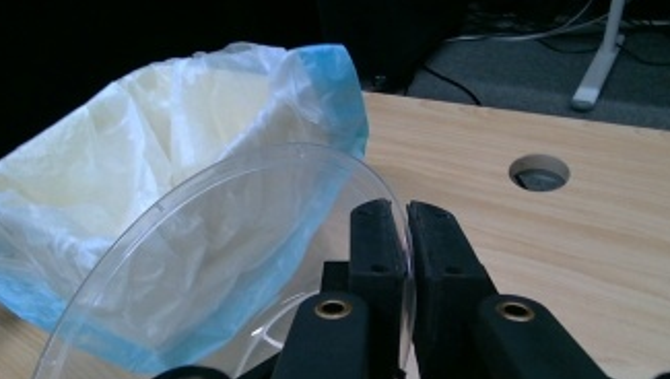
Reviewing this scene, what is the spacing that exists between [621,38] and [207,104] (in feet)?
6.04

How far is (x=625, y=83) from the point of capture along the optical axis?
1.49 metres

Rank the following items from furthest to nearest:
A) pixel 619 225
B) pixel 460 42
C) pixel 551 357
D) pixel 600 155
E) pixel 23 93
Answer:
pixel 460 42
pixel 23 93
pixel 600 155
pixel 619 225
pixel 551 357

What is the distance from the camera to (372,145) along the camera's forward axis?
0.46 meters

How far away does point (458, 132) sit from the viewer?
443mm

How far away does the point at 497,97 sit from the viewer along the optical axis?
1585 mm

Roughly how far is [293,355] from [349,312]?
1.3cm

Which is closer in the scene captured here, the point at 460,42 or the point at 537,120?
the point at 537,120

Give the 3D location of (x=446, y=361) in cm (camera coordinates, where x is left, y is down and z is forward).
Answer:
(-2.0, 3.1, 7.7)

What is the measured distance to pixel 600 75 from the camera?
147.4 centimetres

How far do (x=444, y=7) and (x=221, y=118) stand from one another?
1.74 metres

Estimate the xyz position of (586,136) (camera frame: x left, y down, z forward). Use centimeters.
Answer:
(-23.0, -4.8, 39.7)

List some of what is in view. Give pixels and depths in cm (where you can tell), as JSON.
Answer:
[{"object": "lined bin", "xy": [130, 198], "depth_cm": 32.6}, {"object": "clear bowl", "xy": [203, 301]}]

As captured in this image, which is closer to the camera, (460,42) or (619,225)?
(619,225)

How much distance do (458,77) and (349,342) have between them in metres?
1.80

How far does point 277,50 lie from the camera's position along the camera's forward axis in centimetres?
29.1

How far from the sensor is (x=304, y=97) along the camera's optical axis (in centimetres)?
26.7

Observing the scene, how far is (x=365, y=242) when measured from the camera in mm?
88
